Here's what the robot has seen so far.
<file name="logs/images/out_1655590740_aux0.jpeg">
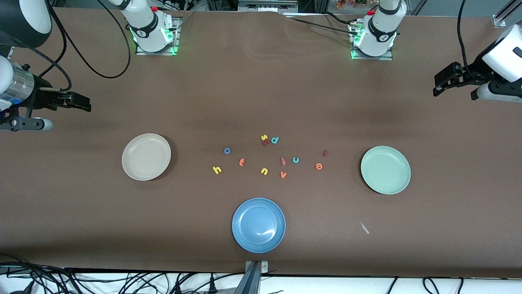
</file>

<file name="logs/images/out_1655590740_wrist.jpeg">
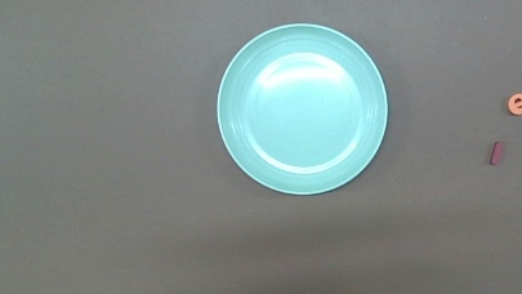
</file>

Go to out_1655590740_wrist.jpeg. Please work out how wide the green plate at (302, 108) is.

It measures about 7.8in.

